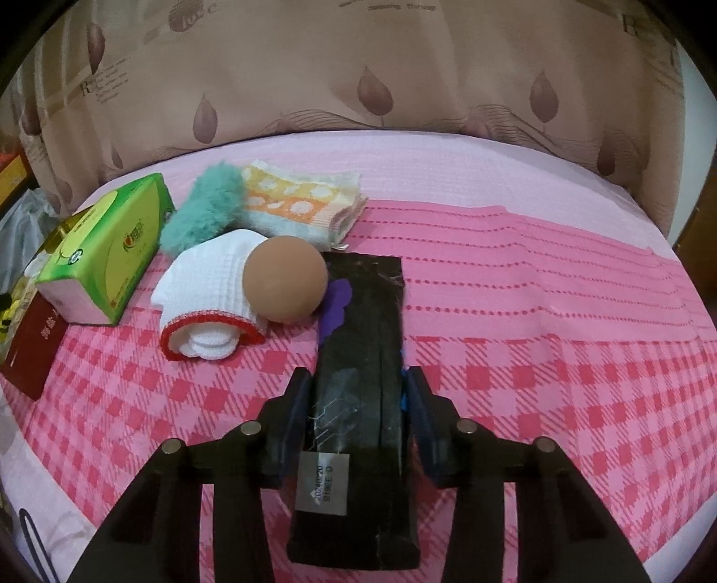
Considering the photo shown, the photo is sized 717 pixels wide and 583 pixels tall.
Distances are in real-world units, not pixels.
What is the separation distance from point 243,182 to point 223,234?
4.2 cm

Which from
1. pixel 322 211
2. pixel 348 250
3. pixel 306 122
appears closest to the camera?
pixel 322 211

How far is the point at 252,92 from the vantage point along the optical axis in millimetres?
298

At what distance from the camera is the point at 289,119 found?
33.7cm

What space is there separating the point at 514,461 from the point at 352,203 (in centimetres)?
15.7

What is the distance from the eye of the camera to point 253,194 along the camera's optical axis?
0.606ft

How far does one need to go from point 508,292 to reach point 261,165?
0.673 ft

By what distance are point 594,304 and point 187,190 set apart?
0.428 meters

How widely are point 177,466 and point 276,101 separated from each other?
435 millimetres

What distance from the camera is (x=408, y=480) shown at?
0.260 ft

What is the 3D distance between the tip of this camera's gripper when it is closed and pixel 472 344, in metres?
0.060

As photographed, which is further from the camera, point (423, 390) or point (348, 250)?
point (348, 250)

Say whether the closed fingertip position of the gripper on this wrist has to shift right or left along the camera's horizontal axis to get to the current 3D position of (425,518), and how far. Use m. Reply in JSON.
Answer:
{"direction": "right", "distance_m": 0.026}

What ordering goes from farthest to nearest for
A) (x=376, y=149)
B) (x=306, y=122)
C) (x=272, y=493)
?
(x=306, y=122) → (x=376, y=149) → (x=272, y=493)

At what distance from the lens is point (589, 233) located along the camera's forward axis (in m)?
0.194

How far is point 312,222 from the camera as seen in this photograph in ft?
0.519

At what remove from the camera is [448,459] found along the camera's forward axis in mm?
64

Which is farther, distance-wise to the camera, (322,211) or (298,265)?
(322,211)

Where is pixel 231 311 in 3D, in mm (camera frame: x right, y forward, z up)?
(-60, 122, -3)

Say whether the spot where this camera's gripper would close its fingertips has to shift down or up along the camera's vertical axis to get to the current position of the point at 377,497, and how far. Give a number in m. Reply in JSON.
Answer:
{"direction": "down", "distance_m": 0.026}

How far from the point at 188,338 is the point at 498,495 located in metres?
0.143

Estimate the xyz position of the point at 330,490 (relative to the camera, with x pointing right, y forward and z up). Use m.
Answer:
(-0.009, 0.076, -0.061)

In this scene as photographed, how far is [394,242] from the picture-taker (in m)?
0.184

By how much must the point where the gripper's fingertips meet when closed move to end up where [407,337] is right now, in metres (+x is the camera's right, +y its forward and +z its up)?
(0.024, 0.008, 0.020)

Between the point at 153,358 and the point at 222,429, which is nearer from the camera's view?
the point at 222,429

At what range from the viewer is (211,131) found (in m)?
0.341

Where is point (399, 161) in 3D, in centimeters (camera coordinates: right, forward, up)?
(4.5, 27.0, 15.5)
